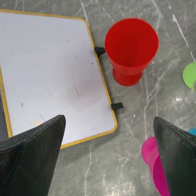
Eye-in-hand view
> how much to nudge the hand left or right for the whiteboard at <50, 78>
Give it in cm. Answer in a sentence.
The TCP must translate sideways to align with the whiteboard at <50, 78>, by 12.7 centimetres left.
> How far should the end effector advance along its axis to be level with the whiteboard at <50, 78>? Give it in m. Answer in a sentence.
Along where the gripper points, the separation between its tips and the whiteboard at <50, 78> is 0.160 metres.
